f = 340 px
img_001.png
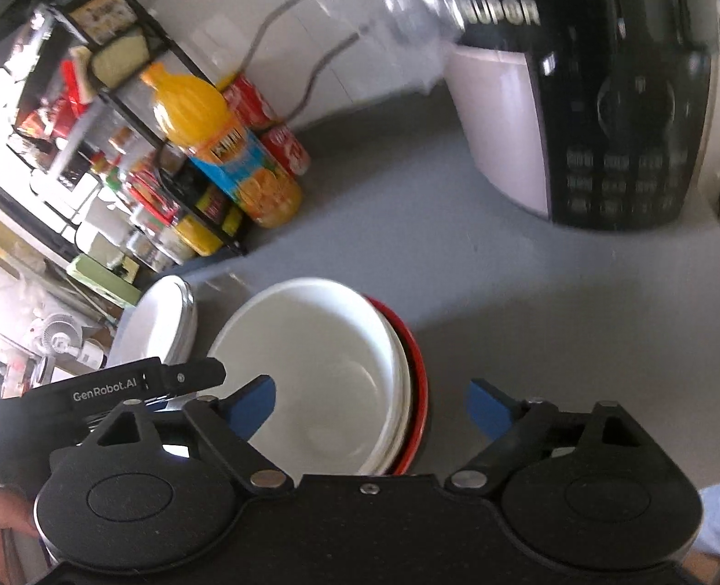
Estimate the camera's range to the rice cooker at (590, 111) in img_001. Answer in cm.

about 14.4 cm

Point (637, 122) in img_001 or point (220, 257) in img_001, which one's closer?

point (637, 122) in img_001

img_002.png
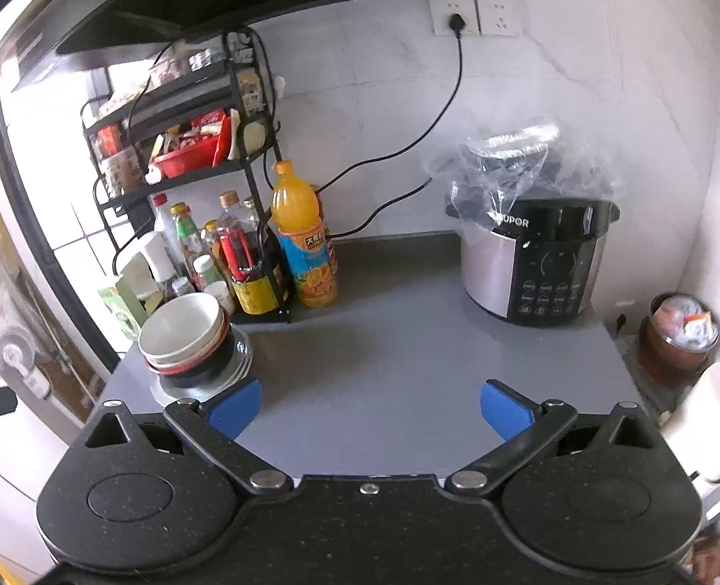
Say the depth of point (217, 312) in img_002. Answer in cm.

about 49.8 cm

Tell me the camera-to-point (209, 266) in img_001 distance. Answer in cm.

about 52.2 cm

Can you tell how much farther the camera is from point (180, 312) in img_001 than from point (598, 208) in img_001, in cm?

about 20.8 cm

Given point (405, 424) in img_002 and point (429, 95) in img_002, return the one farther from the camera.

point (429, 95) in img_002

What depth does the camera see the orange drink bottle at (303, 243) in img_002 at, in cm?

about 58.6 cm

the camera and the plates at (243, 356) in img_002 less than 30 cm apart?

no

